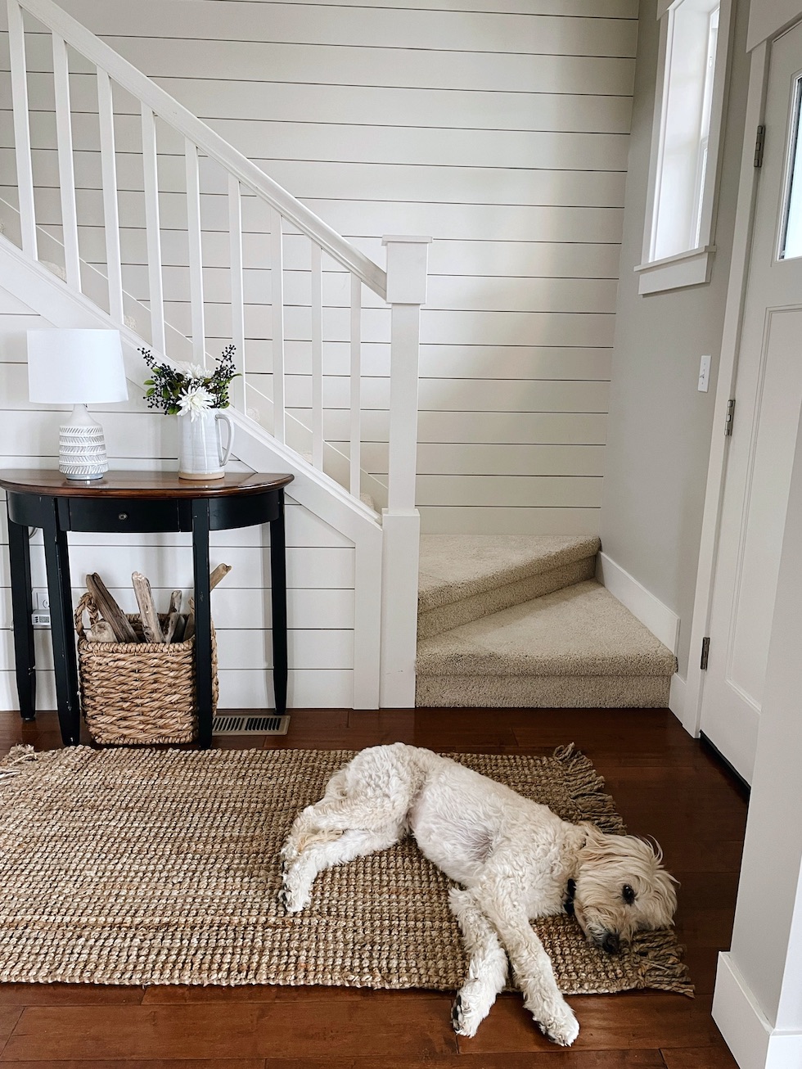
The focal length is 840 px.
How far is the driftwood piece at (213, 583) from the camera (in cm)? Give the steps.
Edge pixels: (226, 564), (183, 640)
Actual span ≈ 27.9 cm
Span in the image = √((226 - 183)² + (640 - 564)²) = 87 px
Depth = focal length × actual span / span in the image = 840 × 27.9 / 87 = 269.4 cm
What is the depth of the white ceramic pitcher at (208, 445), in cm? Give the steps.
Edge pixels: (206, 409), (206, 480)
Actual span ≈ 21.2 cm
Span in the image = 480 - 409 = 71 px
Depth = focal length × actual span / span in the image = 840 × 21.2 / 71 = 250.8 cm
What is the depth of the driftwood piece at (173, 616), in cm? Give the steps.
Edge pixels: (174, 590), (172, 641)
Actual span ≈ 16.5 cm
Span in the image = √((174 - 172)² + (641 - 590)²) = 51 px
Depth = focal length × actual span / span in the image = 840 × 16.5 / 51 = 271.8 cm
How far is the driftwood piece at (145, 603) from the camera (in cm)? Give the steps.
Edge pixels: (138, 572), (155, 643)
Actual span ≈ 22.4 cm
Span in the image = √((155 - 138)² + (643 - 572)²) = 73 px
Depth = focal length × actual span / span in the image = 840 × 22.4 / 73 = 257.8 cm
